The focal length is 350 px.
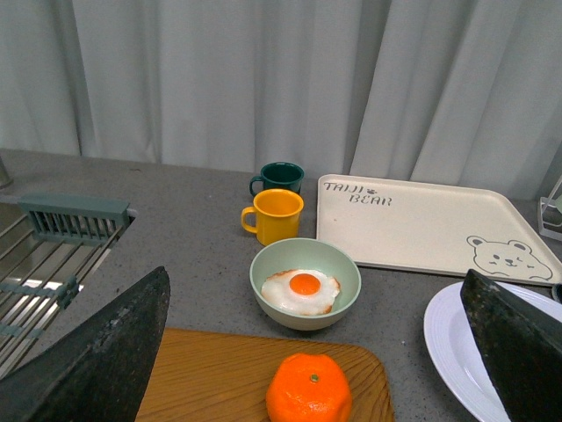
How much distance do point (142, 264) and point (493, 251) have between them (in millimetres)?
557

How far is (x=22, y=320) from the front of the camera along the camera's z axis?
47.4 cm

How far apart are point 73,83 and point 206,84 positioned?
293 millimetres

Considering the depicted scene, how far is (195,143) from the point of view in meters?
0.744

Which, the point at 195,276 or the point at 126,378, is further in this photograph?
the point at 195,276

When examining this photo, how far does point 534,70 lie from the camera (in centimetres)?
59.2

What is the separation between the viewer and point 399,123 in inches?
26.39

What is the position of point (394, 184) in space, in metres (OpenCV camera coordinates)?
(0.241, -0.067, 0.739)

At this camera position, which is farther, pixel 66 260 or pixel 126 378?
pixel 66 260

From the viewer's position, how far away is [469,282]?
0.317 feet

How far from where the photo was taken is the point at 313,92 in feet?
2.146

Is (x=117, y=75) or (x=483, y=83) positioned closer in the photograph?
(x=483, y=83)

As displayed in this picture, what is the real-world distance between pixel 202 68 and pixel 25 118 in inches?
16.72

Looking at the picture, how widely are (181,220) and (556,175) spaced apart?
735 mm

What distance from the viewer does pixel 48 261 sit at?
0.595 m

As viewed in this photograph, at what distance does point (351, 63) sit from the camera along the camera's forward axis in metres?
0.619

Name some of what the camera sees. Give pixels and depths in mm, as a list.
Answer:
- sink rack (53,255): 609 mm

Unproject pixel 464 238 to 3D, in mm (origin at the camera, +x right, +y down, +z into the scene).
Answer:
(317, 39, 602)
